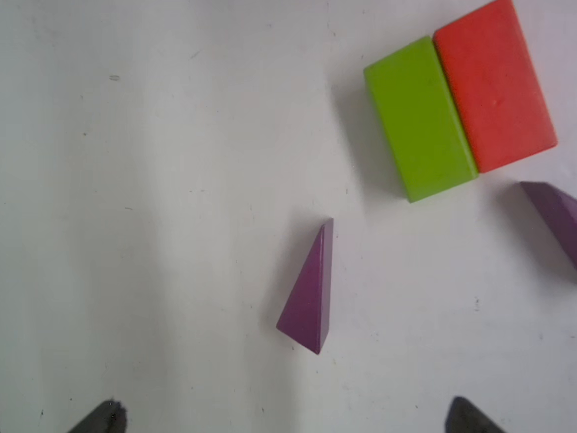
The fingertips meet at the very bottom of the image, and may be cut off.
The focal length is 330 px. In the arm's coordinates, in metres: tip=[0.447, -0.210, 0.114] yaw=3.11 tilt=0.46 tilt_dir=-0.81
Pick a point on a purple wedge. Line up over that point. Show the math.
Purple wedge: at (308, 298)
Spot straight below the gripper: (346, 291)
Gap right in the image ≈ -0.014 m
Gap up in the image ≈ 0.005 m (measured in the arm's xy plane; from this camera angle, the point appears below the landing spot)
Image right, in the arm's axes = (cos(yaw), sin(yaw)) = (cos(3.11), sin(3.11)) = (-1.000, 0.032)
Image up, in the arm's axes = (-sin(yaw), cos(yaw)) = (-0.032, -1.000)
Move = gap right * image right + gap up * image up = -0.014 * (-1.000, 0.032) + 0.005 * (-0.032, -1.000) = (0.014, -0.005) m
New position = tip + move = (0.447, -0.210) + (0.014, -0.005) = (0.461, -0.215) m
Distance to move = sqrt(0.014^2 + (-0.005)^2) = 0.015 m
Lined up before the move (within 0.02 m)? 0.015 < 0.02, so yes
